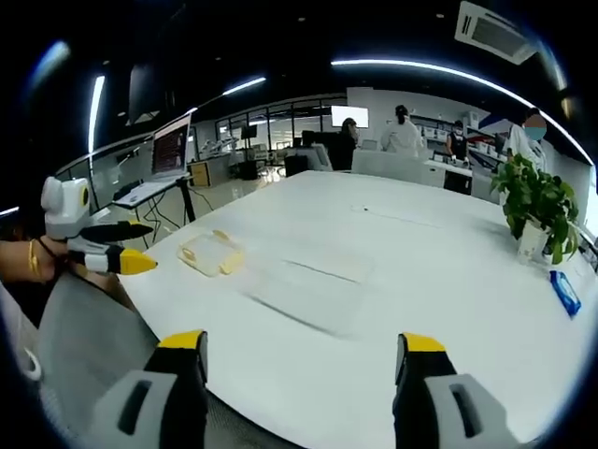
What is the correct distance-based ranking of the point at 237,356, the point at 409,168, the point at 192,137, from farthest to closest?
the point at 192,137
the point at 409,168
the point at 237,356

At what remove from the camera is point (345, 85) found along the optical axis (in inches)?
148.73

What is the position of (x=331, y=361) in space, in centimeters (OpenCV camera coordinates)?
(3.5, 14.2, 19.7)

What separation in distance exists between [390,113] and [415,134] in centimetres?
270.0

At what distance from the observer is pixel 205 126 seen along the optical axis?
178.15 inches

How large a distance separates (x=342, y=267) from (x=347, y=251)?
54 millimetres

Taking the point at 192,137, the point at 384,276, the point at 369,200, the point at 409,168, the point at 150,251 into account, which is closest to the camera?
the point at 384,276

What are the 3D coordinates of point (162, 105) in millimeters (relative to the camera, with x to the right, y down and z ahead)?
(-3312, -3231, 2953)

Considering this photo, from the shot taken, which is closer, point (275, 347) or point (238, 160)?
point (275, 347)

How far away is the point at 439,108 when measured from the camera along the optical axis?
2.897 metres

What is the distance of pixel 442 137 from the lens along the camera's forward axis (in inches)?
123.89

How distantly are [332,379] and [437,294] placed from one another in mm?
223

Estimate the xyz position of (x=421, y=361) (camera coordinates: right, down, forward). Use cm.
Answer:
(5.6, 5.6, 6.5)

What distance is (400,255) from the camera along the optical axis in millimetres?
368

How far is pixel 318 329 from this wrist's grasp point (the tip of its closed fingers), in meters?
0.128

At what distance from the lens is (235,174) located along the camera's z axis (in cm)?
468.2

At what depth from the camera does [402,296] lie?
27.5 cm

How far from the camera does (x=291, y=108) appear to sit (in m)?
4.448

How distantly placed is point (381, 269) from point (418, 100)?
16.520 ft

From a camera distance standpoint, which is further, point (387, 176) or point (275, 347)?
point (387, 176)

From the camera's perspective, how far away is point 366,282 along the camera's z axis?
0.311m

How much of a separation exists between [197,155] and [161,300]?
18.736 feet

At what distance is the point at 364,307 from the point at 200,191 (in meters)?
4.637

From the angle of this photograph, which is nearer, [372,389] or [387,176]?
[372,389]

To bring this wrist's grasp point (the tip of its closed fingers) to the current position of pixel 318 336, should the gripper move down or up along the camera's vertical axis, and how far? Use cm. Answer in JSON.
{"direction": "down", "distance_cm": 6.8}

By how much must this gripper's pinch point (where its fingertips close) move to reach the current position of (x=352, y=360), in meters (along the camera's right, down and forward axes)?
(0.050, 0.086, 0.067)

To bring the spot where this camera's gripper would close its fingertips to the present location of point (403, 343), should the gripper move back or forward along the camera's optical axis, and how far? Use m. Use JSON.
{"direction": "back", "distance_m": 0.042}
